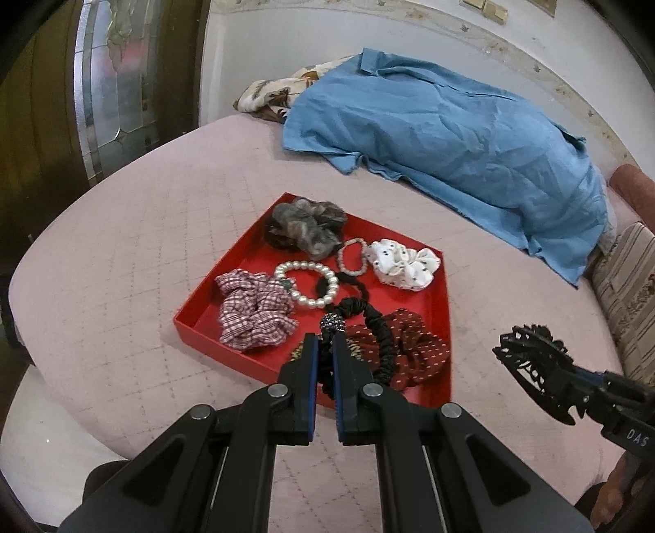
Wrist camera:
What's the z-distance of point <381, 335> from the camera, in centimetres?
13.4 centimetres
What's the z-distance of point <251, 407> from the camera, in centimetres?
7.0 centimetres
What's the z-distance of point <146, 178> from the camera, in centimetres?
36.9 centimetres
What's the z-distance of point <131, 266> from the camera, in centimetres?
23.3 centimetres
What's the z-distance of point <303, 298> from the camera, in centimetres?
23.6 centimetres
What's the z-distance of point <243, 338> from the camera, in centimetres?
17.8 centimetres
